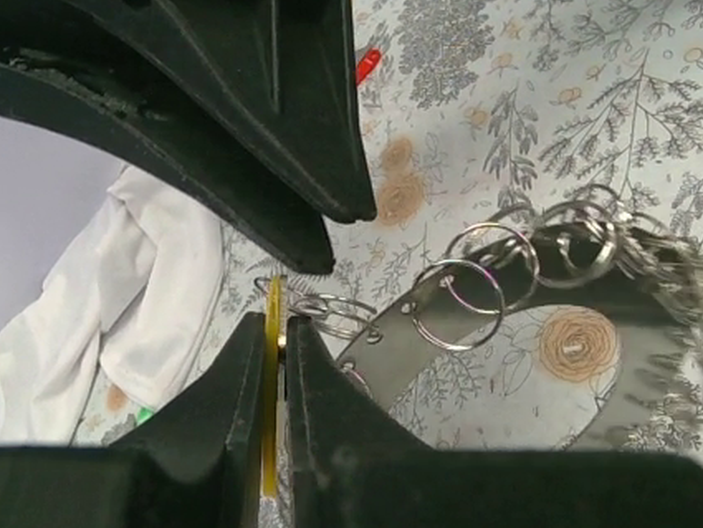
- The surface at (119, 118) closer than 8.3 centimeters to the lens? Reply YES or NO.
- NO
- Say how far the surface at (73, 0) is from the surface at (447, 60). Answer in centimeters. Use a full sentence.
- The Euclidean distance from the surface at (73, 0) to the surface at (447, 60) measures 37.7 centimeters.
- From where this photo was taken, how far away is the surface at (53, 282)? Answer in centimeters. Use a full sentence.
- The camera sees the surface at (53, 282) at a depth of 69.1 centimeters.
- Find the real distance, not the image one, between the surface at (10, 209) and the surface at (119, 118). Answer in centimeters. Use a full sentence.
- As the crow flies, the surface at (10, 209) to the surface at (119, 118) is 64.8 centimeters.
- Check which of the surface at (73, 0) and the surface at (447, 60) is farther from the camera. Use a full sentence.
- Between the surface at (73, 0) and the surface at (447, 60), the greater distance from the camera belongs to the surface at (447, 60).
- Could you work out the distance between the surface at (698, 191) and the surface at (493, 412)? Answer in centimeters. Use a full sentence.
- The actual distance between the surface at (698, 191) and the surface at (493, 412) is close to 14.9 centimeters.
